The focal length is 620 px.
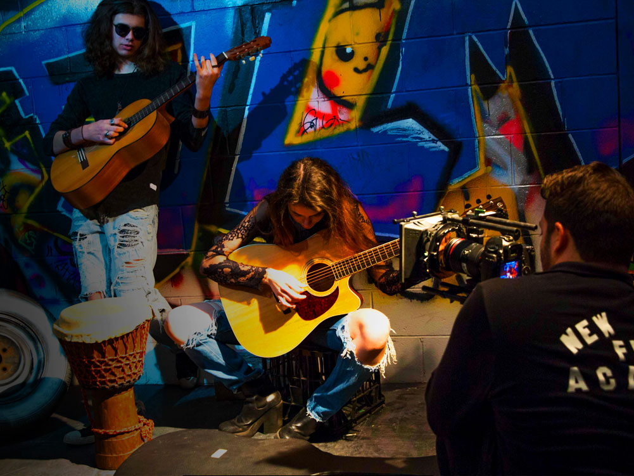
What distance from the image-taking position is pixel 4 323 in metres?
3.29

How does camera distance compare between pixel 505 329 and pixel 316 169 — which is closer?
pixel 505 329

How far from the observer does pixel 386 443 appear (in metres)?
2.85

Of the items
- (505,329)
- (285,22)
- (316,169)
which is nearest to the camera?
(505,329)

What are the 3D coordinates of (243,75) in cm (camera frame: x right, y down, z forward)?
(-42, -94, 356)

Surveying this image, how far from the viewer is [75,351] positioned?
2.71 meters

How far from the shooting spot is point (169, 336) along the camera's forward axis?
311cm

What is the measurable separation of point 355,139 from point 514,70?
0.93m

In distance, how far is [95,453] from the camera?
283 centimetres

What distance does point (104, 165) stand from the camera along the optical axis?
329 centimetres

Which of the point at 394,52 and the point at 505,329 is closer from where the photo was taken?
the point at 505,329

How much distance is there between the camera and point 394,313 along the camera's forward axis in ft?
11.9

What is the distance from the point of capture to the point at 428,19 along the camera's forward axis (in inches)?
132

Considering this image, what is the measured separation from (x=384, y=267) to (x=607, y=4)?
1.82 metres

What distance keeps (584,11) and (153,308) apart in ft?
9.44

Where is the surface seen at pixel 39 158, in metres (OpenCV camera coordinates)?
(-1.71, -0.49, 3.78)

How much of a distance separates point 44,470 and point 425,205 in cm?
235

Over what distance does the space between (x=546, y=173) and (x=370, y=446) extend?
173 cm

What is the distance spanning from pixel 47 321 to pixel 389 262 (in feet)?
6.24

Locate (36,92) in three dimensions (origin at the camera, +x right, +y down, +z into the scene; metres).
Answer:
(-1.71, -0.88, 3.74)

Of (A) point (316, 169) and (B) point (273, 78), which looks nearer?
(A) point (316, 169)

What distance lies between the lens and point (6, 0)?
145 inches

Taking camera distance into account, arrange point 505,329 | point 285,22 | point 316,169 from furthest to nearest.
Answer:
point 285,22 → point 316,169 → point 505,329
